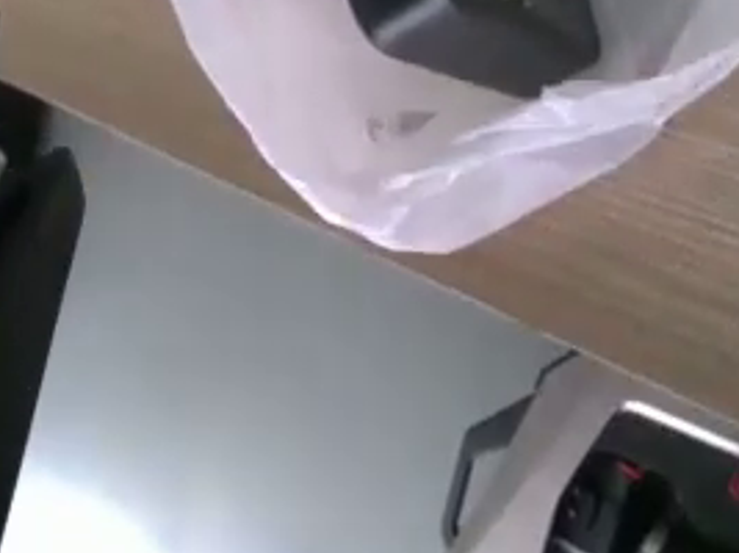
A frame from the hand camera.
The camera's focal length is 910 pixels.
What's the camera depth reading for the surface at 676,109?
28.8 cm
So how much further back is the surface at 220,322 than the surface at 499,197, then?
119.5 cm
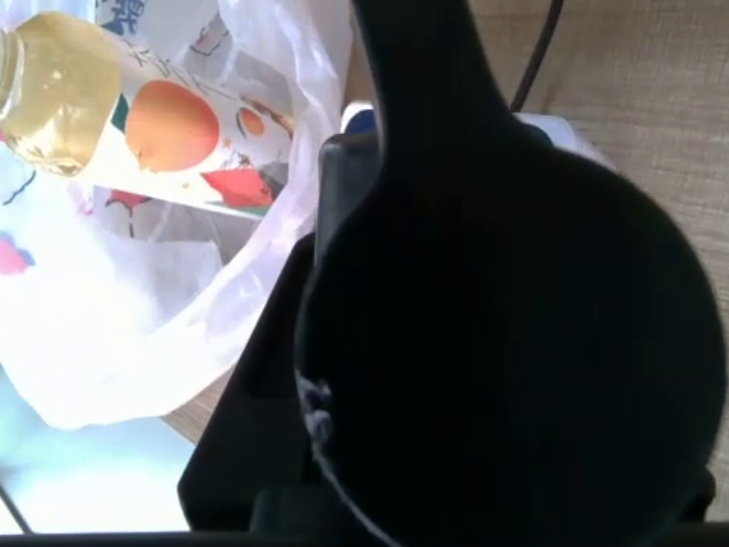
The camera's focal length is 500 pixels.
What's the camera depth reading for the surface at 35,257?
31.1 cm
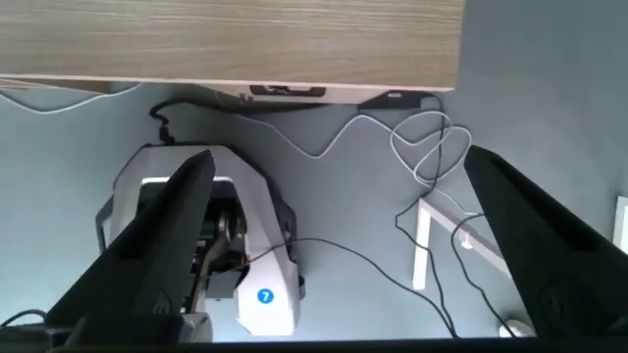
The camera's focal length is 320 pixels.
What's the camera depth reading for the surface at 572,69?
106.6 cm
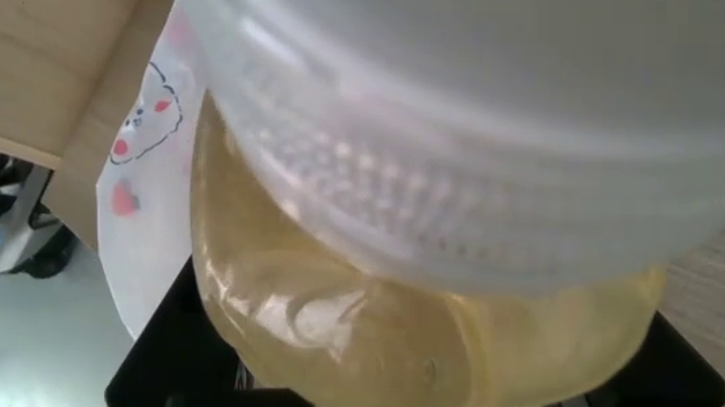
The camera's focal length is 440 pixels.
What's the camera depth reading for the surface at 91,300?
154.2 cm
